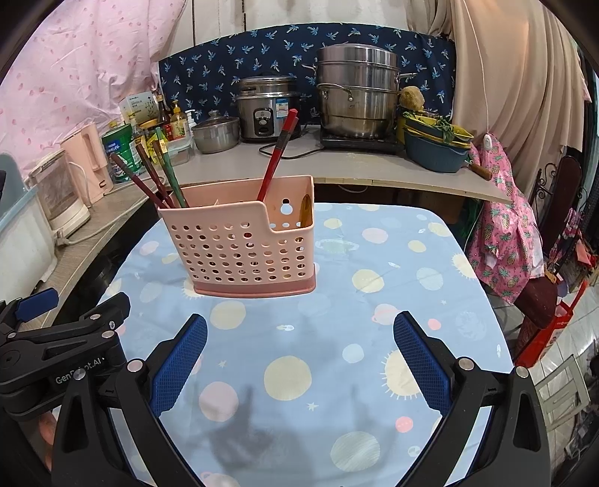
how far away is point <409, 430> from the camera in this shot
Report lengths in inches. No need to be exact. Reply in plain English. Looking through the camera, point <409, 430> is about 7 inches away.
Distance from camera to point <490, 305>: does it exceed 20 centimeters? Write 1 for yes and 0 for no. 1
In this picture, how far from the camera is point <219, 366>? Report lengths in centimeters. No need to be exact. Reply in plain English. From the lens, point <219, 366> is about 24 centimeters away.
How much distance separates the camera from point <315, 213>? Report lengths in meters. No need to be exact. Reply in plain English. Measured from the camera, point <315, 213> is 0.47 meters away.
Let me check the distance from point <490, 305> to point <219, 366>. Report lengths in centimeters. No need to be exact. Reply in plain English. The actual distance between point <490, 305> and point <219, 366> is close to 40 centimeters.
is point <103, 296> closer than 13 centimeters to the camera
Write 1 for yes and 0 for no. 0
